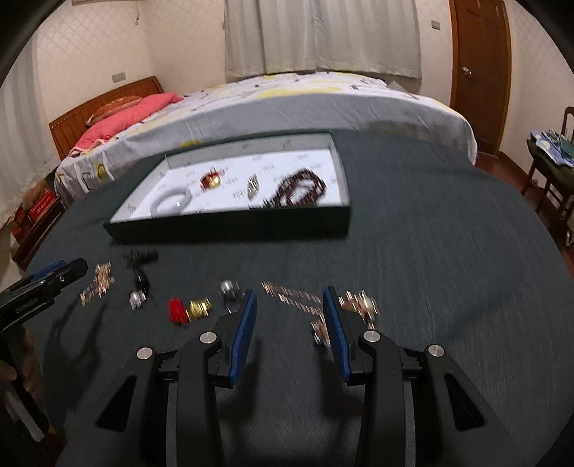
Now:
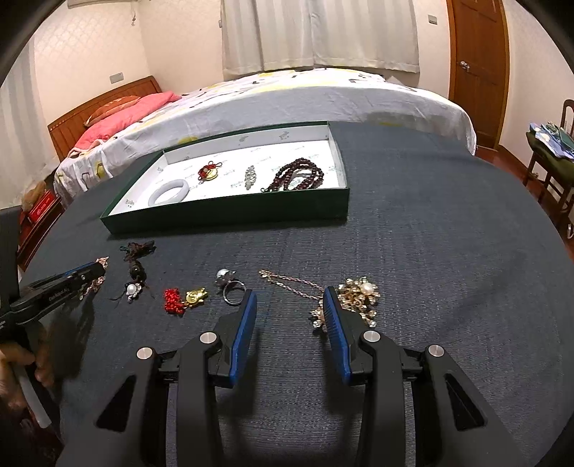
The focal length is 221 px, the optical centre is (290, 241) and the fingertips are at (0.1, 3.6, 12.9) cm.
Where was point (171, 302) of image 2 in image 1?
[175, 312]
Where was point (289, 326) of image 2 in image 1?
[290, 337]
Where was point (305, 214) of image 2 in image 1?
[307, 228]
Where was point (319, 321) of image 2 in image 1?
[319, 334]
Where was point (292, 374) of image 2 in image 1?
[293, 383]
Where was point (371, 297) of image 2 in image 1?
[370, 314]
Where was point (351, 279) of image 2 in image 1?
[350, 293]
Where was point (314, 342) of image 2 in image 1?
[314, 354]
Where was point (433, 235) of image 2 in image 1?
[433, 250]
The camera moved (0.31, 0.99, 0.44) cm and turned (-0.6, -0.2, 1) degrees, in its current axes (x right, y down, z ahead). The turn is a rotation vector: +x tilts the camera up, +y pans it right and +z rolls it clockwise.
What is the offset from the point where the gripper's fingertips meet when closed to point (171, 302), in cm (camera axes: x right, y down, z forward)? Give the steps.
Match in image 1: (175, 312)
Lens distortion: too large to triangulate
Depth ≈ 15.7 cm
Right of the camera ≈ -9.8 cm
Down from the camera ≈ 5.0 cm
Offset = (right, down, depth) - fingertips = (-9.8, 5.0, 15.7) - (0.1, 3.6, 12.9) = (-9.9, 1.4, 2.8) cm
Between the fingers? no
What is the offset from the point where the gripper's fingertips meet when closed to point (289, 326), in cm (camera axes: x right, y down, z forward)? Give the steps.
Match in image 1: (290, 337)
Lens distortion: small
Without the rotation = (290, 337) rotated by (0.6, 0.2, -1) degrees = (292, 334)
Parallax in y = 334 - 326 = 8 px, too small to triangulate
Depth ≈ 14.2 cm
Right of the camera ≈ 0.0 cm
Down from the camera ≈ 5.8 cm
Offset = (right, down, depth) - fingertips = (0.0, 5.8, 14.2) - (0.1, 3.6, 12.9) = (-0.1, 2.2, 1.3) cm
Between the fingers? no
